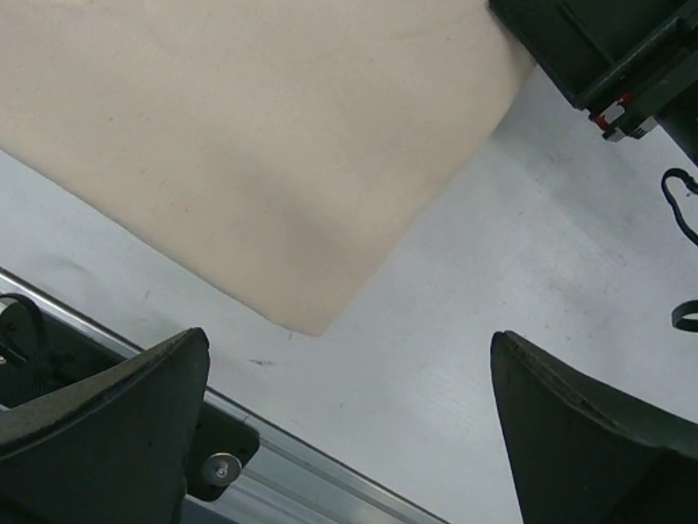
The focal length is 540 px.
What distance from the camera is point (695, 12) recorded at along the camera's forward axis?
0.726 ft

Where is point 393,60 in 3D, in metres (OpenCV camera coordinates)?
(0.023, -0.105, 0.281)

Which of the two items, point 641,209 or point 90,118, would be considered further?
point 641,209

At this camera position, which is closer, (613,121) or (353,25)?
(613,121)

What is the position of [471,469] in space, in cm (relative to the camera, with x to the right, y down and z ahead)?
(10.6, 17.9, 45.1)

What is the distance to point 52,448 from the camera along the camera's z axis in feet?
0.25

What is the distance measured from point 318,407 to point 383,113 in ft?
0.76

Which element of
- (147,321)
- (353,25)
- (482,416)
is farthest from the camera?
(482,416)

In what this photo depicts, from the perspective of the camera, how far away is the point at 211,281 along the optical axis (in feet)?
0.94

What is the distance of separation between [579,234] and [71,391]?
381 mm

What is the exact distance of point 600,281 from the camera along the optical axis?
1.367 ft

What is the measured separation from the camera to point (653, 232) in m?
0.41

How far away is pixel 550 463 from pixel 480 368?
334 millimetres

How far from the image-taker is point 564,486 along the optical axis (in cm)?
9.2

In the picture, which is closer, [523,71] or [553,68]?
[553,68]

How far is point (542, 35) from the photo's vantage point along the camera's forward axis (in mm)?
259

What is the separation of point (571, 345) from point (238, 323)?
26.7 cm

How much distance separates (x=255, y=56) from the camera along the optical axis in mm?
271

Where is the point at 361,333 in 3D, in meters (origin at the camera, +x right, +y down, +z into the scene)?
(0.010, 0.053, 0.398)

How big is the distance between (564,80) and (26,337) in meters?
0.36

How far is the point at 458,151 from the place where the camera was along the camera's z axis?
296mm

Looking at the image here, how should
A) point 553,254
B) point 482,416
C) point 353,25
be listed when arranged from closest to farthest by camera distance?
point 353,25, point 553,254, point 482,416

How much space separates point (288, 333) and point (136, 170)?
169 mm
